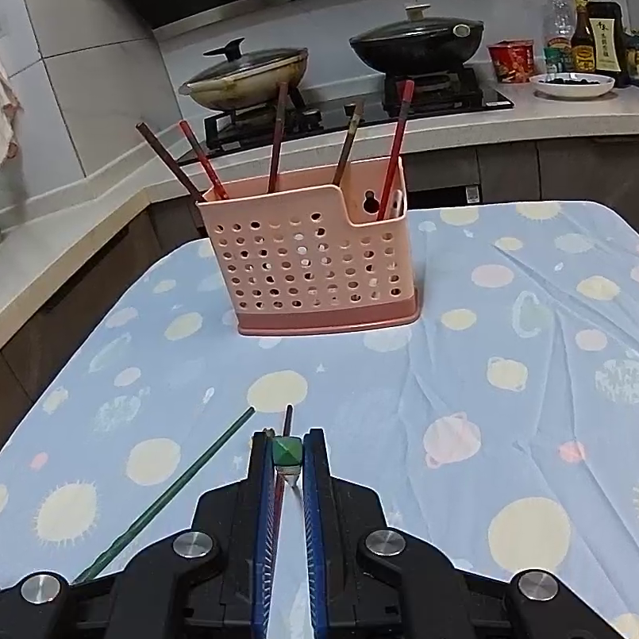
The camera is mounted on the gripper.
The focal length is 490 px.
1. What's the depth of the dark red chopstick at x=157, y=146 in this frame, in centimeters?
about 39.4 cm
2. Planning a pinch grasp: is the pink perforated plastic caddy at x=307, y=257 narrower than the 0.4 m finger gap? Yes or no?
yes
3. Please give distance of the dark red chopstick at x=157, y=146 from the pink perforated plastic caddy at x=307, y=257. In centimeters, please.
about 16.6 cm
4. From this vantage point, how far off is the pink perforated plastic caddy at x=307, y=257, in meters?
about 0.440 m
